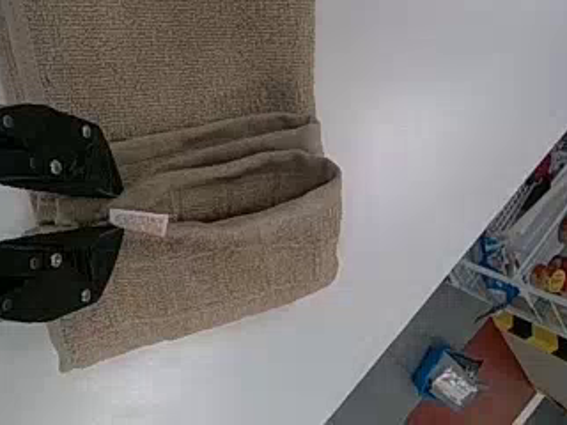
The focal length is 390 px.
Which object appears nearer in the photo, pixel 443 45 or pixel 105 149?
pixel 105 149

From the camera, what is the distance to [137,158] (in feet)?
0.672

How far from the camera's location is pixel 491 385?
2.153 m

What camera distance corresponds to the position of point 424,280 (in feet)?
1.200

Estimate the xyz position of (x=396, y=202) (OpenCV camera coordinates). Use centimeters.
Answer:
(9.3, -0.8, 32.8)

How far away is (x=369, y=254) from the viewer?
326 millimetres

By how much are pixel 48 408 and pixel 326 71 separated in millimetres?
287

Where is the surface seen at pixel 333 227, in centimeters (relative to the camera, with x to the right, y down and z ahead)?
(3.3, 1.0, 25.7)

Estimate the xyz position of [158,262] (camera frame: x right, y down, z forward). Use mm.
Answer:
(-72, 29, 215)

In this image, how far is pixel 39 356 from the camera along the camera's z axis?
0.221 m

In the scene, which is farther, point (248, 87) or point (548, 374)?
point (548, 374)

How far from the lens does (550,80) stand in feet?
1.265

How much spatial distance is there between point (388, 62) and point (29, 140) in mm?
252

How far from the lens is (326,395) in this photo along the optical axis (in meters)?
0.339

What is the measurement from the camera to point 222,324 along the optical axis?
24.9cm

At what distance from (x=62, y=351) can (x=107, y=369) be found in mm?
45

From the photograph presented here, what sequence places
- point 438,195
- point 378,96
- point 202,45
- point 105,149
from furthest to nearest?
point 438,195
point 378,96
point 202,45
point 105,149

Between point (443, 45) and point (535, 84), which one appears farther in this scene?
point (535, 84)

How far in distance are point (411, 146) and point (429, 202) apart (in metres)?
0.057

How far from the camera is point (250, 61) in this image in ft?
0.753

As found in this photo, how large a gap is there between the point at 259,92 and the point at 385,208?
0.148m

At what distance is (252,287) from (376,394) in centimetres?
169.8

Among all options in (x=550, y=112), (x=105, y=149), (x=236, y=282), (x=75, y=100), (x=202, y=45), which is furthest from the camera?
(x=550, y=112)
